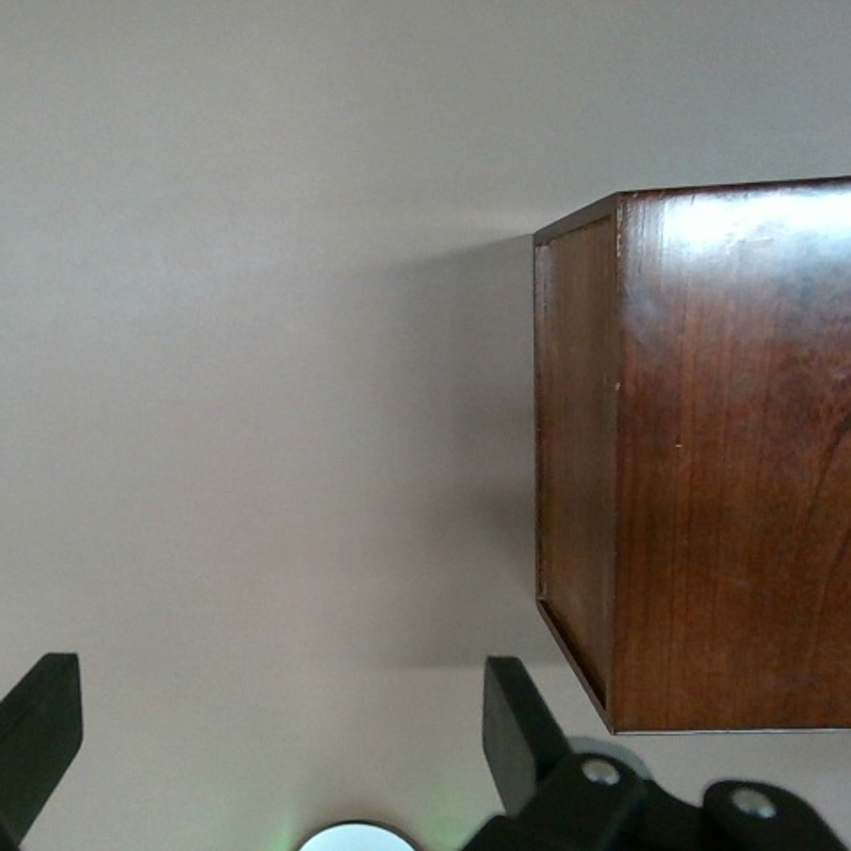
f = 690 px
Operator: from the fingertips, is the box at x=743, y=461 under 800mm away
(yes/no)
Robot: yes
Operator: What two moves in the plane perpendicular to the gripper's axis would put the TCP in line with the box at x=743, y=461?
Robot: right by 264mm and up by 23mm
